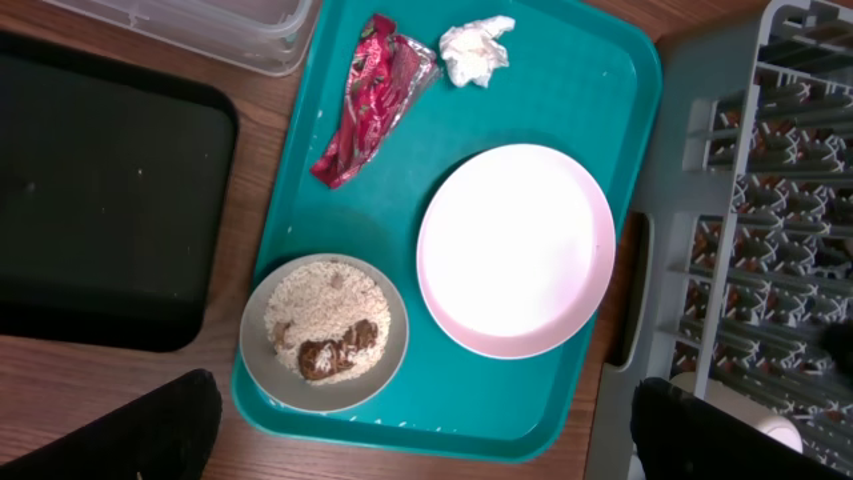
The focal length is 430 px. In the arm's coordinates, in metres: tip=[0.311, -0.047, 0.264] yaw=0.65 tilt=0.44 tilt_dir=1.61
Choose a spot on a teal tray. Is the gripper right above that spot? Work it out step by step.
Teal tray: at (467, 406)
Where the gripper would land: (341, 249)
Error right in the image ≈ 0.113 m
Error up in the image ≈ -0.149 m
Image right, in the arm's axes = (cos(yaw), sin(yaw)) = (cos(0.65), sin(0.65)) = (0.796, 0.605)
Image up, in the arm's axes = (-sin(yaw), cos(yaw)) = (-0.605, 0.796)
Move = error right · image right + error up · image up = 0.113 · (0.796, 0.605) + (-0.149) · (-0.605, 0.796) = (0.180, -0.050) m
Target = tip + move = (0.311, -0.047) + (0.180, -0.050) = (0.491, -0.097) m
Distance to move = √(0.180² + (-0.050)²) = 0.187 m
Lined up (within 0.02 m)? 0.187 ≥ 0.02, so no
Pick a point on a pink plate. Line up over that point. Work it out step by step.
Pink plate: at (516, 240)
Where the gripper would land: (341, 249)
Error right in the image ≈ 0.153 m
Error up in the image ≈ 0.006 m
Image right, in the arm's axes = (cos(yaw), sin(yaw)) = (cos(0.65), sin(0.65)) = (0.796, 0.605)
Image up, in the arm's axes = (-sin(yaw), cos(yaw)) = (-0.605, 0.796)
Move = error right · image right + error up · image up = 0.153 · (0.796, 0.605) + 0.006 · (-0.605, 0.796) = (0.118, 0.097) m
Target = tip + move = (0.311, -0.047) + (0.118, 0.097) = (0.429, 0.050) m
Distance to move = √(0.118² + 0.097²) = 0.153 m
Lined up before the move (within 0.02 m)? 0.153 ≥ 0.02, so no
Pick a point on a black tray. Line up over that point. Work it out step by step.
Black tray: at (120, 132)
Where the gripper would land: (341, 249)
Error right in the image ≈ -0.155 m
Error up in the image ≈ 0.087 m
Image right, in the arm's axes = (cos(yaw), sin(yaw)) = (cos(0.65), sin(0.65)) = (0.796, 0.605)
Image up, in the arm's axes = (-sin(yaw), cos(yaw)) = (-0.605, 0.796)
Move = error right · image right + error up · image up = -0.155 · (0.796, 0.605) + 0.087 · (-0.605, 0.796) = (-0.176, -0.025) m
Target = tip + move = (0.311, -0.047) + (-0.176, -0.025) = (0.135, -0.072) m
Distance to move = √((-0.176)² + (-0.025)²) = 0.178 m
Lined up before the move (within 0.02 m)? 0.178 ≥ 0.02, so no
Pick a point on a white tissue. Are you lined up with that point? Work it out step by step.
White tissue: at (472, 52)
Where the gripper would land: (341, 249)
Error right in the image ≈ 0.099 m
Error up in the image ≈ 0.156 m
Image right, in the arm's axes = (cos(yaw), sin(yaw)) = (cos(0.65), sin(0.65)) = (0.796, 0.605)
Image up, in the arm's axes = (-sin(yaw), cos(yaw)) = (-0.605, 0.796)
Move = error right · image right + error up · image up = 0.099 · (0.796, 0.605) + 0.156 · (-0.605, 0.796) = (-0.016, 0.184) m
Target = tip + move = (0.311, -0.047) + (-0.016, 0.184) = (0.295, 0.137) m
Distance to move = √((-0.016)² + 0.184²) = 0.185 m
Lined up (within 0.02 m)? 0.185 ≥ 0.02, so no
